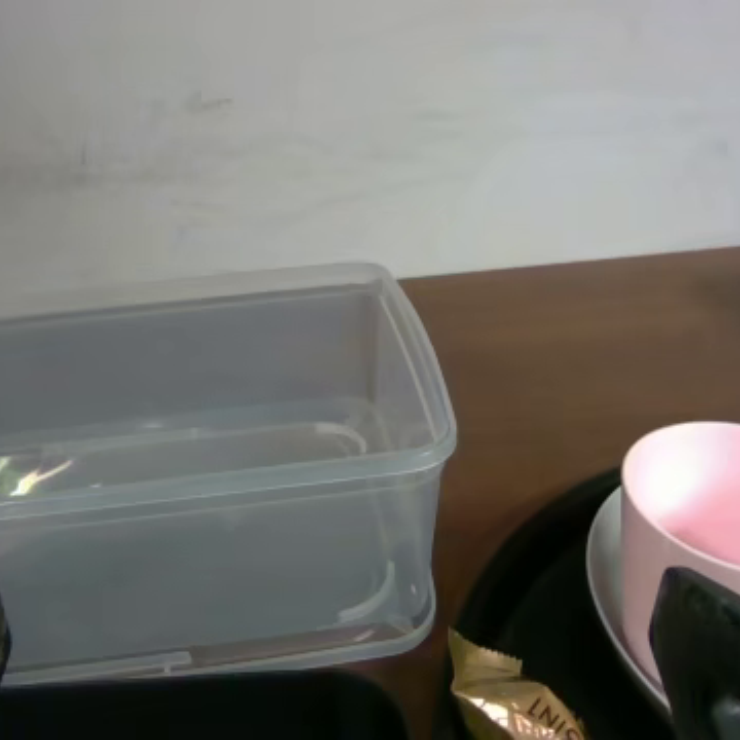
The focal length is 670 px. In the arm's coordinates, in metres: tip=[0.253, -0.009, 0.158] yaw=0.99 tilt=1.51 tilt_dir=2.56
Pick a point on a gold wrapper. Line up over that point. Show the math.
Gold wrapper: at (512, 710)
Where the gripper would land: below the picture
Gap right in the picture ≈ 0.053 m
Gap up in the picture ≈ 0.072 m
Picture right, in the arm's axes = (cos(yaw), sin(yaw)) = (cos(0.99), sin(0.99)) = (0.549, 0.836)
Picture up, in the arm's axes = (-sin(yaw), cos(yaw)) = (-0.836, 0.549)
Move = gap right × picture right + gap up × picture up = 0.053 × (0.549, 0.836) + 0.072 × (-0.836, 0.549) = (-0.031, 0.084) m
Goal = tip + move = (0.253, -0.009) + (-0.031, 0.084) = (0.222, 0.075) m
Distance to move = √((-0.031)² + 0.084²) = 0.090 m
Already lined up (within 0.02 m)? 0.090 ≥ 0.02, so no
